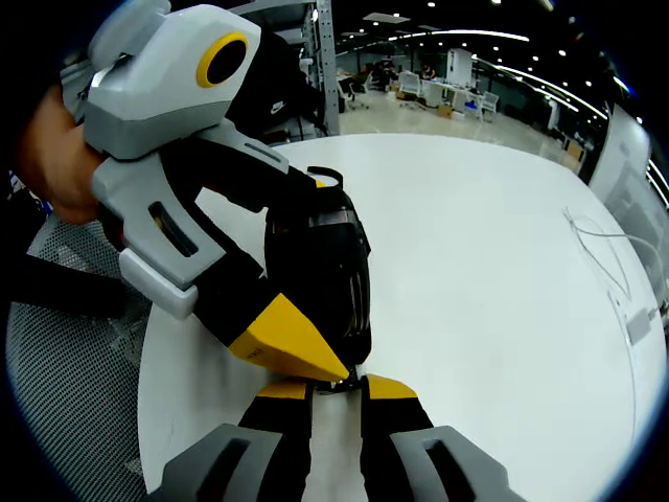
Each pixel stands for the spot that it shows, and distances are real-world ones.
Between the spot at (421,119) and the spot at (454,338), the distance is 3397 mm.
In camera coordinates, the spot at (483,114) has a depth of 2713 mm.
Of the spot at (421,119) and the spot at (225,380), the one in front from the camera's view is the spot at (225,380).
From the camera's viewpoint, the closer of the spot at (509,206) and the spot at (454,338) is the spot at (454,338).
In this photo, of the spot at (501,225) and the spot at (197,357), the one closer to the camera is the spot at (197,357).
The vector from the spot at (197,357) to the spot at (225,380) has a length of 33 mm.
